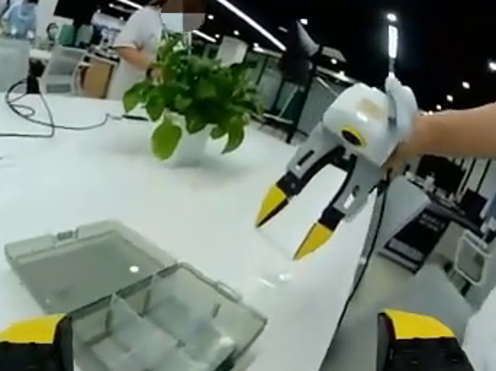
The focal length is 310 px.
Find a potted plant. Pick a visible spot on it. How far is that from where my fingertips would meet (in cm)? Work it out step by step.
Where the fingertips would meet: at (230, 327), depth: about 11.6 cm
Potted plant: at (196, 99), depth: about 70.5 cm
Forward = object depth - fingertip depth = 70.5 - 11.6 = 58.9 cm
Right of the fingertips: about -6.3 cm
Down from the fingertips: about -26.1 cm
Straight-line distance = sqrt(forward^2 + right^2 + down^2) = sqrt(58.9^2 + (-6.3)^2 + (-26.1)^2) = 64.7 cm
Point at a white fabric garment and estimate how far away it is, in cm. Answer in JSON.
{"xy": [142, 34], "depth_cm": 132.0}
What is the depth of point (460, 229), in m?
2.148
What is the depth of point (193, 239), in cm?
47.9
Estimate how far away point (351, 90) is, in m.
0.266
